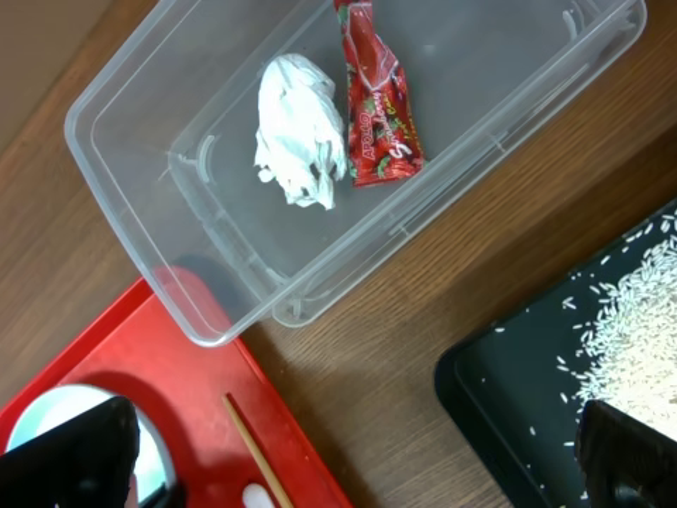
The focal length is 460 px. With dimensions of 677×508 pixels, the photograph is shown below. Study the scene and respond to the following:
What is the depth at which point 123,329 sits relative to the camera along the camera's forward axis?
40.7 cm

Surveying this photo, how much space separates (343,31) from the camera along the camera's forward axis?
319 millimetres

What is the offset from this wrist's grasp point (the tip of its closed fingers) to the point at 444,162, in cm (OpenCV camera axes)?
(4.7, -7.8, 12.2)

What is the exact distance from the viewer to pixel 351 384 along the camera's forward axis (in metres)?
0.339

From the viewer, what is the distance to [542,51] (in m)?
0.292

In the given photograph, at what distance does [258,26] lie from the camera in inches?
13.26

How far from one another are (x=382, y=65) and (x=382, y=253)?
130 millimetres

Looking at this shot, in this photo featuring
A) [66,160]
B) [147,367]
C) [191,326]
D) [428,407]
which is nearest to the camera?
[191,326]

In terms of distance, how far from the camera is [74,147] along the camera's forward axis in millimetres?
294

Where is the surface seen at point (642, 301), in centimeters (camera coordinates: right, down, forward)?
(18.8, 2.9, 27.3)

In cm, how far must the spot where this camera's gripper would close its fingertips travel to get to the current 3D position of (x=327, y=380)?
25.8

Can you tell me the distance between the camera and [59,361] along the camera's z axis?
0.419m

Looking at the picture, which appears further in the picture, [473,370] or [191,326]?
[473,370]

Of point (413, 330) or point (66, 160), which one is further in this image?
point (66, 160)

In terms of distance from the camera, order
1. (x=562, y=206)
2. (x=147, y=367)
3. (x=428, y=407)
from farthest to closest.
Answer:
1. (x=147, y=367)
2. (x=428, y=407)
3. (x=562, y=206)

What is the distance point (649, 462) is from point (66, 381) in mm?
474

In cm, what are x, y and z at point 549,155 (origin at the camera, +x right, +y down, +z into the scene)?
(13.8, -6.4, 29.3)

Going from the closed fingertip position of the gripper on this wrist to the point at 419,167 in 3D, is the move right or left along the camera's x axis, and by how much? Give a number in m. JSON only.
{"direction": "right", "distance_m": 0.050}

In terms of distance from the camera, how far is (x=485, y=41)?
0.304 meters

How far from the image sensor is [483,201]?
1.008ft

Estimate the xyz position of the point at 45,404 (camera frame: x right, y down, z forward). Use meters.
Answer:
(-0.271, 0.140, 0.433)

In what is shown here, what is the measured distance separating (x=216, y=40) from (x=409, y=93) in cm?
13.8

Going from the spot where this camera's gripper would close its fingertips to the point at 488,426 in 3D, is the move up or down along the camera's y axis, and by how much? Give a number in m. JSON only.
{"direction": "down", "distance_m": 0.082}

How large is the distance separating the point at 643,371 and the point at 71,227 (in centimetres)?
47.4

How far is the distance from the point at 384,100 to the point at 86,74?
11.47 inches

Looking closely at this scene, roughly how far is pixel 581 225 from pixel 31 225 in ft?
1.573

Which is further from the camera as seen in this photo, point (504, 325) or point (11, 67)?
point (11, 67)
